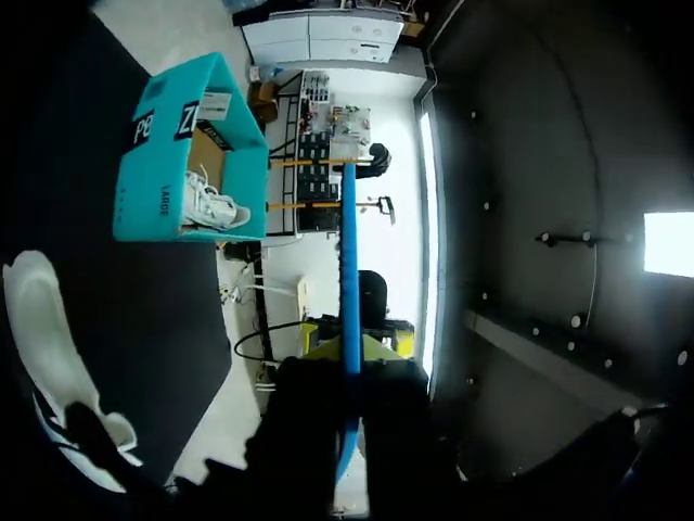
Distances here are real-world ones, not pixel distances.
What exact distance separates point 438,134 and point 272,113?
249.3cm

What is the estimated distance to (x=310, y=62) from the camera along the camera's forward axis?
89.49 inches

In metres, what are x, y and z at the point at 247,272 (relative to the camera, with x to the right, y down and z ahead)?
(-1.371, 0.236, 2.769)

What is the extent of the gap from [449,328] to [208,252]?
135.68 inches

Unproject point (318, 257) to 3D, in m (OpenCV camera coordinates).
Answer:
(-0.468, 0.039, 3.113)

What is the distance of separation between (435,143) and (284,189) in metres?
2.261

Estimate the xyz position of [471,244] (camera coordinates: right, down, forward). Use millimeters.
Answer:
(1815, -155, 3163)

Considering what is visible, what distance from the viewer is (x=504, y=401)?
2258mm

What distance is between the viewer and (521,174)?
220.6 cm

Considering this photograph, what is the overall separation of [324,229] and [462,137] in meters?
2.679

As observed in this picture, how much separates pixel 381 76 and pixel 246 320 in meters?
3.935

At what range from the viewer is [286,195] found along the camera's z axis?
9.785 ft

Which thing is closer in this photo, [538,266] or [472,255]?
[538,266]

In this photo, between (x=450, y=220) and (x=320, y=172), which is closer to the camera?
(x=320, y=172)

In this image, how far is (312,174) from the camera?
8.657 feet

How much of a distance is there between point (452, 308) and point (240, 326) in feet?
9.714

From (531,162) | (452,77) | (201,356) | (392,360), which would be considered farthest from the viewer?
(452,77)

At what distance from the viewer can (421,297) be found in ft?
10.975

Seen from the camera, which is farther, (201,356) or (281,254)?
(281,254)

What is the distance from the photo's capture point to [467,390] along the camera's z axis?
3.164 metres

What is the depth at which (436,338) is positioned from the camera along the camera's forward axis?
3.006 meters

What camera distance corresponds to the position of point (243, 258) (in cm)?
213.3

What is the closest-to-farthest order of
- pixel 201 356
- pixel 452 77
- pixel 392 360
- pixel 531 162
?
1. pixel 392 360
2. pixel 201 356
3. pixel 531 162
4. pixel 452 77
